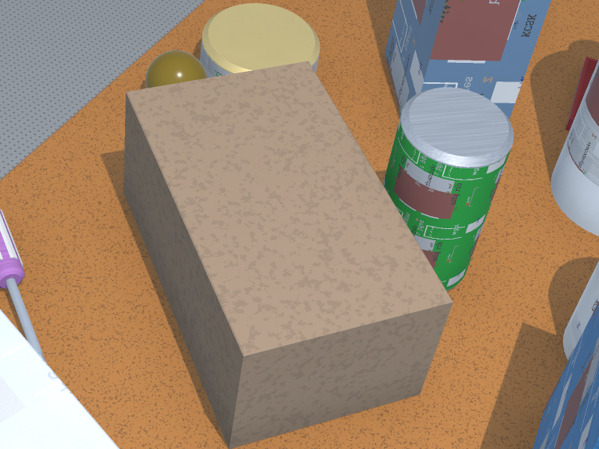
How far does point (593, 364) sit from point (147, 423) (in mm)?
251

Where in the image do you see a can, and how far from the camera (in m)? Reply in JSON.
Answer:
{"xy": [256, 40], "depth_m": 0.827}

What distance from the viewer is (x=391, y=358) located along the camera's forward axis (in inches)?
25.06

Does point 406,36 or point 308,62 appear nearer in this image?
point 308,62

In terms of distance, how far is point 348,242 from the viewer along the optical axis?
2.083 feet

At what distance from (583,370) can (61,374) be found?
290mm

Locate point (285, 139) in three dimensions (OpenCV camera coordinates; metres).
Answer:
(-0.008, -0.050, 0.683)

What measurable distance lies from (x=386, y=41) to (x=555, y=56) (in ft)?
0.442

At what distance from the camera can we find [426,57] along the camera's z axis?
30.58 inches

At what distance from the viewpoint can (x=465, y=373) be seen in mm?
697

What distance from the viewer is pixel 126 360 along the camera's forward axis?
26.47 inches

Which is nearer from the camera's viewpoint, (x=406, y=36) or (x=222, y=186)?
(x=222, y=186)

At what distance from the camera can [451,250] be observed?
2.295 ft

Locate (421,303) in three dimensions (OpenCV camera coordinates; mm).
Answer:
(64, 42, 612)

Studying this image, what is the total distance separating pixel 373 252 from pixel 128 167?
18.4 cm

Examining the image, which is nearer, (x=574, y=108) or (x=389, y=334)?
(x=389, y=334)

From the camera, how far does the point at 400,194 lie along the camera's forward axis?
2.233ft

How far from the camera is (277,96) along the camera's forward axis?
70.8 cm
